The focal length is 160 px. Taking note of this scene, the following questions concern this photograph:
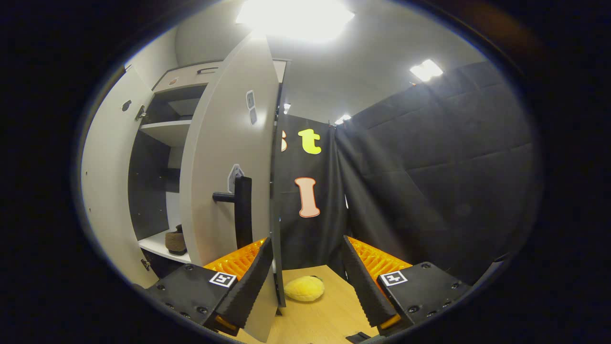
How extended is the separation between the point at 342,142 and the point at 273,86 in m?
0.907

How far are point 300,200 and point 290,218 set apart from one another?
0.144m

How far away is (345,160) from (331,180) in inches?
7.96

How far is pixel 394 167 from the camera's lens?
0.758m

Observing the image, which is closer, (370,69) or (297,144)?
(297,144)

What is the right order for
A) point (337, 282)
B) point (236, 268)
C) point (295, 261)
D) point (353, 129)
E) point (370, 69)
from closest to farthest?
1. point (236, 268)
2. point (337, 282)
3. point (295, 261)
4. point (353, 129)
5. point (370, 69)

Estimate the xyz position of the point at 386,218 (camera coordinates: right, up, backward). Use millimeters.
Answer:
(469, -280, -773)

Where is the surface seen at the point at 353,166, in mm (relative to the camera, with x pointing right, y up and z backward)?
(328, 76, -1021)

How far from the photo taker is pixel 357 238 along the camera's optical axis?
3.043ft

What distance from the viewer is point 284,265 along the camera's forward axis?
0.817 m

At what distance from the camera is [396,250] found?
25.97 inches

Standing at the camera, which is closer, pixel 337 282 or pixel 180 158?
pixel 180 158

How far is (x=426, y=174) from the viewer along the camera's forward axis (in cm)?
58.6

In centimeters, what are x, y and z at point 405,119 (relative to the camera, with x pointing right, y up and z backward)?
(57.1, 37.1, -69.6)

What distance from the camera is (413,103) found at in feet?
2.064

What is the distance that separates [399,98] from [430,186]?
630mm

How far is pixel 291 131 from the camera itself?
1073 millimetres

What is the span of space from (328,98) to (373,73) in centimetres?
76.6

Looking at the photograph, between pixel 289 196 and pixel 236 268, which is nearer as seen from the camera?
pixel 236 268

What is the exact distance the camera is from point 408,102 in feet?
2.153

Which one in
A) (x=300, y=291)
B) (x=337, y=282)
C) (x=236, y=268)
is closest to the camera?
(x=236, y=268)

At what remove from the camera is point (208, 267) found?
0.075 m

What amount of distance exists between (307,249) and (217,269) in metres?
0.952
